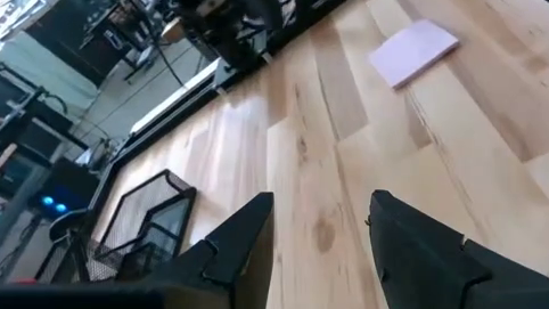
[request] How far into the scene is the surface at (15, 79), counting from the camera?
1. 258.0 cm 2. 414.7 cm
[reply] 2
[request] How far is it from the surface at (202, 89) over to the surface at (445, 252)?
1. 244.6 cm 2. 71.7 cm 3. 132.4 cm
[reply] 2
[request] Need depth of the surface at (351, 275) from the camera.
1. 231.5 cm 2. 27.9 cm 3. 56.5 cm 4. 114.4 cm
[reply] 2
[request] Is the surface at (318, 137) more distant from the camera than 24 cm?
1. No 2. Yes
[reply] 2
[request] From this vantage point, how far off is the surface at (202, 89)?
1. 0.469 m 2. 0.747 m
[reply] 2
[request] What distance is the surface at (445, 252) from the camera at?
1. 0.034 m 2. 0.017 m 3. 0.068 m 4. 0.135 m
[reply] 3
